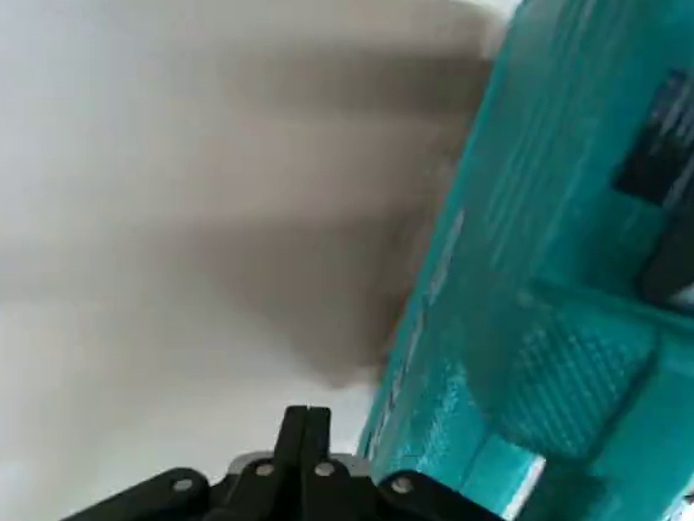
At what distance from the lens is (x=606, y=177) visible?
10.1 cm

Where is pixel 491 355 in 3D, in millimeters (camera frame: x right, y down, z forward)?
(51, 34, 166)

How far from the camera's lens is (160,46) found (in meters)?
0.248

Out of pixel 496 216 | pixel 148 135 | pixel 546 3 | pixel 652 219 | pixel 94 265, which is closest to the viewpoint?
pixel 652 219

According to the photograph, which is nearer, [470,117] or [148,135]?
[148,135]

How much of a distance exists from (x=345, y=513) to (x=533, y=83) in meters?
0.134

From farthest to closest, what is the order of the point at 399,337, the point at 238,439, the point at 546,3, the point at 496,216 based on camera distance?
the point at 238,439 > the point at 399,337 > the point at 546,3 > the point at 496,216

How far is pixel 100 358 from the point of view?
0.313 m

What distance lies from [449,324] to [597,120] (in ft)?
0.393

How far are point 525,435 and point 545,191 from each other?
3.74 inches

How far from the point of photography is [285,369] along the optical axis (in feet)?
1.202

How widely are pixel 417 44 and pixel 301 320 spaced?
20.1 cm

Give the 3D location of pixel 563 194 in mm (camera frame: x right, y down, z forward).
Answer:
(48, -15, 107)

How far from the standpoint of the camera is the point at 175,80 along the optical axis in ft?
0.842

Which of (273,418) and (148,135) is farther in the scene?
(273,418)

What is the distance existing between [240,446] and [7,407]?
6.77 inches

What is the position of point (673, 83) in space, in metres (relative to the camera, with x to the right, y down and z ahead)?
(0.064, -0.035, 0.095)

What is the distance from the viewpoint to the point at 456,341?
194mm

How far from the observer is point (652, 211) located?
10.0cm

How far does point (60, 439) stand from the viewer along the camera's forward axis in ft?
1.084

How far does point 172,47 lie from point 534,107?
196mm

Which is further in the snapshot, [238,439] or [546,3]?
[238,439]

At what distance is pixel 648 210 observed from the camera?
10.0 cm
